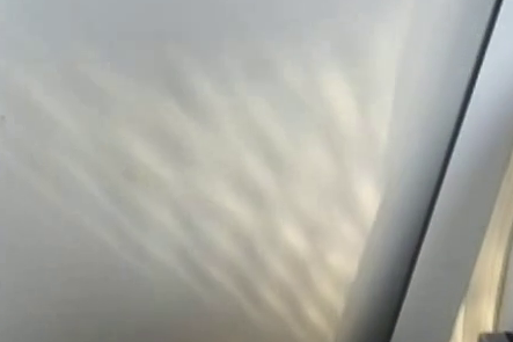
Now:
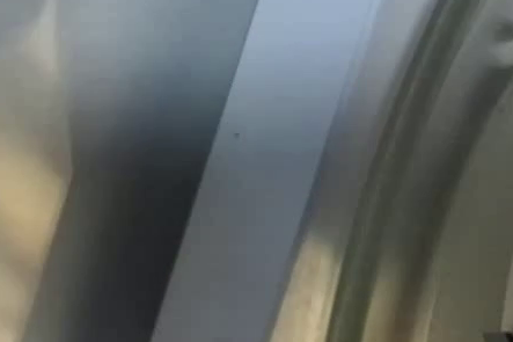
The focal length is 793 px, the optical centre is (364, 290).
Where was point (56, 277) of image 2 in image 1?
[375, 240]
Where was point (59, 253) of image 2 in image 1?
[378, 229]
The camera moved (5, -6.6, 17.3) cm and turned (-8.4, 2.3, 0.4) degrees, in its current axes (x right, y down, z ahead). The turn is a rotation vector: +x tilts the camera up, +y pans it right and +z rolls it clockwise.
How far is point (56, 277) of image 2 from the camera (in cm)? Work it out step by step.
Match in image 1: (375, 240)
Lens distortion: small
Corrected for the turn = (375, 240) rotated by (8.4, -2.3, -0.4) degrees = (342, 121)
Disparity in x = 342 - 56 = 286 px
Pixels from centre = 342 - 364 = -22 px
Depth = (focal length * move right - pixels from centre * move ahead) / disparity = (793 * 5 - (-22) * 17.3) / 286 = (3965 - (-380.6)) / 286 = 4345.6 / 286 = 15.2 cm
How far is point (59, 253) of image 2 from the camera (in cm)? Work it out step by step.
Match in image 1: (378, 229)
Lens distortion: small
Corrected for the turn = (378, 229) rotated by (8.4, -2.3, -0.4) degrees = (345, 110)
Disparity in x = 345 - 59 = 286 px
Pixels from centre = 345 - 364 = -19 px
Depth = (focal length * move right - pixels from centre * move ahead) / disparity = (793 * 5 - (-19) * 17.3) / 286 = (3965 - (-328.7)) / 286 = 4293.7 / 286 = 15.0 cm
